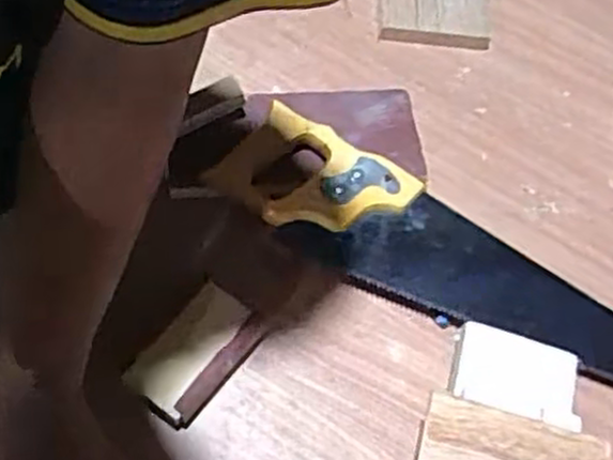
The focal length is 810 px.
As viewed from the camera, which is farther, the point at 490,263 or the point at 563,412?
the point at 490,263

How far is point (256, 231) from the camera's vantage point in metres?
0.63

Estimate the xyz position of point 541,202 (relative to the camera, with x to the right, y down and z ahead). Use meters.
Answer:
(0.187, -0.021, 0.687)

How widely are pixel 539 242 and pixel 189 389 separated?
0.31 meters

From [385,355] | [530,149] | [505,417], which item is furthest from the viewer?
[530,149]

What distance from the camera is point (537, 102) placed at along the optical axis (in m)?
0.73

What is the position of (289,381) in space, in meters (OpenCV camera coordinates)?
(-0.013, 0.110, 0.585)

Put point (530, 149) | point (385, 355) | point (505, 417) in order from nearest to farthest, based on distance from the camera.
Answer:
point (505, 417) < point (385, 355) < point (530, 149)

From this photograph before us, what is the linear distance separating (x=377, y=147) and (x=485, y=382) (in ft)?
0.67

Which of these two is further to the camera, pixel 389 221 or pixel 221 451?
pixel 389 221

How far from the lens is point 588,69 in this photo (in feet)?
2.50

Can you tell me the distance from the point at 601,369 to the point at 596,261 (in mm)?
91

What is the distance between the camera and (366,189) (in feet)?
2.07

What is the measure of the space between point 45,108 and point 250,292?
0.851 ft

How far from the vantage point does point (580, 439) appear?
542 mm

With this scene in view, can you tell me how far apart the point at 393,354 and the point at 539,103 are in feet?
0.89

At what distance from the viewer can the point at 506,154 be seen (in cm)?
70.5

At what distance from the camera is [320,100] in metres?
0.66

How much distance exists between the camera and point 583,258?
66.9 centimetres

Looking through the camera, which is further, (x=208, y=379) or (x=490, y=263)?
(x=490, y=263)

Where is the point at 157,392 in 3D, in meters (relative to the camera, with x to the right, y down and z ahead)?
(-0.102, 0.111, 0.543)

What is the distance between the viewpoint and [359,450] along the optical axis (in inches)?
22.48

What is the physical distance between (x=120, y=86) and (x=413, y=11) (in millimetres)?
415
